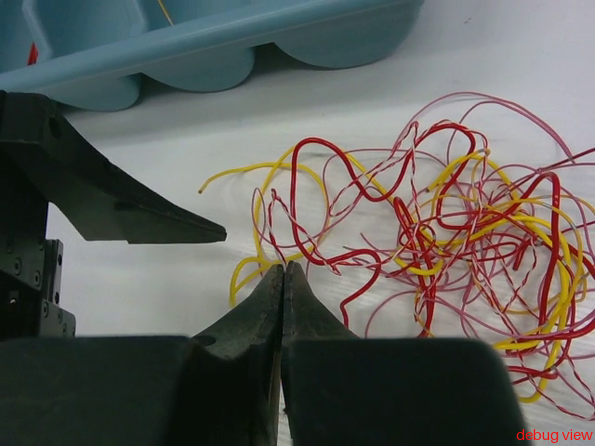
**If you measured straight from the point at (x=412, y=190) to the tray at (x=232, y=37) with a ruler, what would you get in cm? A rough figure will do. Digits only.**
15

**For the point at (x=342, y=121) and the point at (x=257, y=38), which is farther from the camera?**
point at (x=342, y=121)

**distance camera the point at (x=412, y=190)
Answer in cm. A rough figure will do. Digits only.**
25

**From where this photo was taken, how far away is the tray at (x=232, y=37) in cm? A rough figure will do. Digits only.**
22

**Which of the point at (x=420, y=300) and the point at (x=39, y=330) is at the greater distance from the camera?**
point at (x=420, y=300)

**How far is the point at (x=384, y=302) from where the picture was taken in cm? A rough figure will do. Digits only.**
23

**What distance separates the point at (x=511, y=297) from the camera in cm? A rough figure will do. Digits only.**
21

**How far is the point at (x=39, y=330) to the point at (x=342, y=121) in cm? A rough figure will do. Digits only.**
23

